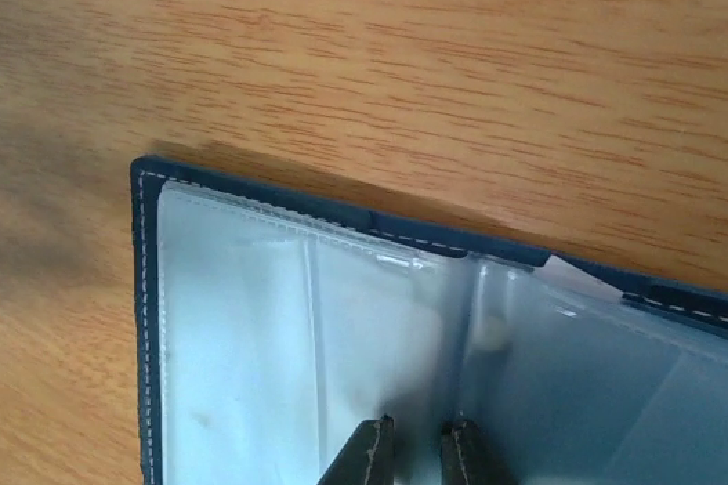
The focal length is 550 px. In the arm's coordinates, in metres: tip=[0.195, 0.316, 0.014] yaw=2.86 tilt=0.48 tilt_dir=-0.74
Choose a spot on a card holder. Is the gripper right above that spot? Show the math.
Card holder: pixel (674, 448)
Where the gripper would land: (418, 449)
Offset right in the image ≈ 0.040 m
Offset up in the image ≈ 0.014 m
Image right, in the arm's axes = (cos(yaw), sin(yaw)) = (cos(2.86), sin(2.86)) = (-0.961, 0.278)
Image up, in the arm's axes = (-sin(yaw), cos(yaw)) = (-0.278, -0.961)
Move = offset right · image right + offset up · image up = 0.040 · (-0.961, 0.278) + 0.014 · (-0.278, -0.961) = (-0.042, -0.002) m
Goal = tip + move = (0.195, 0.316) + (-0.042, -0.002) = (0.153, 0.314) m
Length of the move = √((-0.042)² + (-0.002)²) = 0.042 m
Lined up (within 0.02 m)? 0.042 ≥ 0.02, so no
